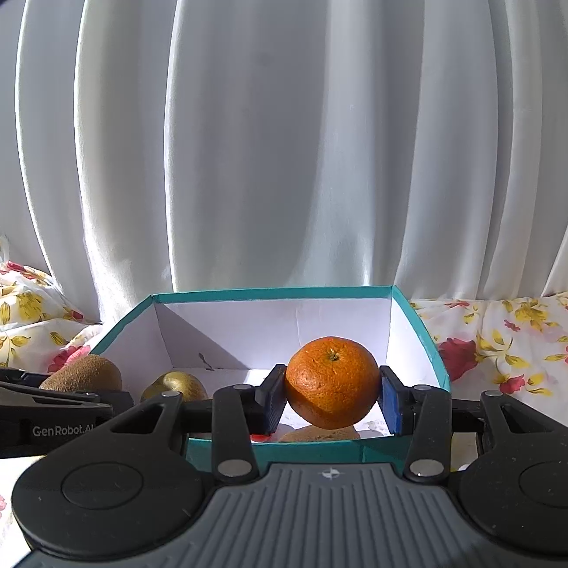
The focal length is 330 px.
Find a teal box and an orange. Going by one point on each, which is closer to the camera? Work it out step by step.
Teal box: at (225, 338), depth ≈ 37.6 cm
Orange: at (332, 377), depth ≈ 12.3 cm
Compare the depths: 12.3 < 37.6
Closer to the camera: orange
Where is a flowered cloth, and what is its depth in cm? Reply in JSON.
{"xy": [555, 354], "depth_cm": 38.3}
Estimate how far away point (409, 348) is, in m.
0.302
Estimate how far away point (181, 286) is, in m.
0.468
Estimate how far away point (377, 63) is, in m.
0.357
